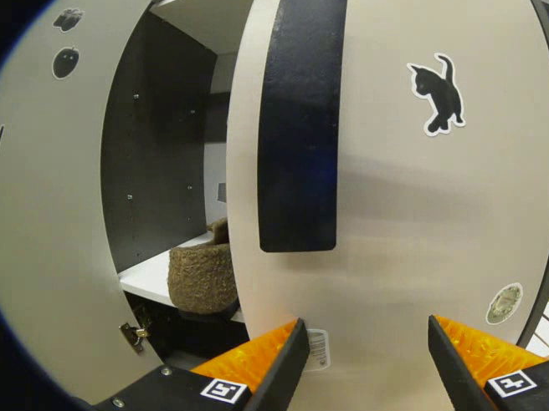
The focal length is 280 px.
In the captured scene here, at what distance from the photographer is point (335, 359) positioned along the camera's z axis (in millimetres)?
158

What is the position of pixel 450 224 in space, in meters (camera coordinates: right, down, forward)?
(0.105, 0.014, 0.135)

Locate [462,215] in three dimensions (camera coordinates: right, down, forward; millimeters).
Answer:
(113, 8, 134)

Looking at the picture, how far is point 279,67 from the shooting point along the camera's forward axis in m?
0.115

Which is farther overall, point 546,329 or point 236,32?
point 236,32

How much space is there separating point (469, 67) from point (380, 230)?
0.137 m

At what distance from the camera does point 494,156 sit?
0.124 meters

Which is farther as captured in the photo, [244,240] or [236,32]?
[236,32]

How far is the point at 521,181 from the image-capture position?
0.122 meters

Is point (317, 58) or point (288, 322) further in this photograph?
point (288, 322)

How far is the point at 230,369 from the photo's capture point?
3.92 inches

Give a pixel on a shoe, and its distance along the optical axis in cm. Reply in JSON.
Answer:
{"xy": [202, 275], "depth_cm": 19.8}

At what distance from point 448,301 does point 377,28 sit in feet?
0.700

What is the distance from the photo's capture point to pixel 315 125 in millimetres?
117

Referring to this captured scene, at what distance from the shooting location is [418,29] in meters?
0.117

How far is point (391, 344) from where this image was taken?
0.499 feet

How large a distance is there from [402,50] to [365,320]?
196 millimetres
